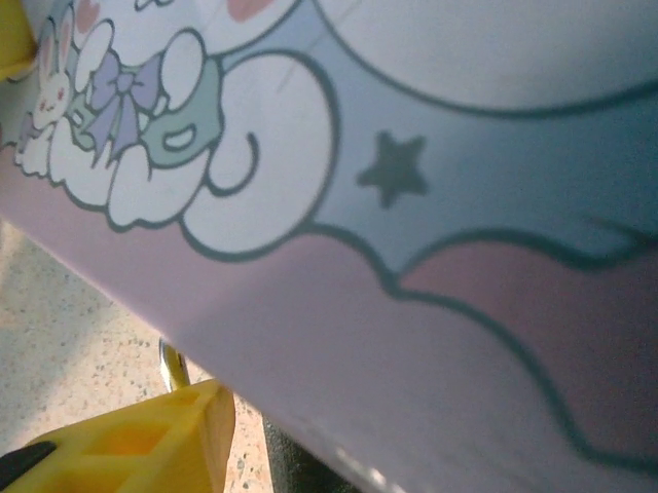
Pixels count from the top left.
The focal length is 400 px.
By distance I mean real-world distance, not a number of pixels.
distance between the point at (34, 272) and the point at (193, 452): 232 millimeters.
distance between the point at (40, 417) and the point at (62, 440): 186 millimeters.
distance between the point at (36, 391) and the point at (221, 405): 192 millimeters.
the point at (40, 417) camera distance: 207 millimeters.
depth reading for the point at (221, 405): 85 millimeters.
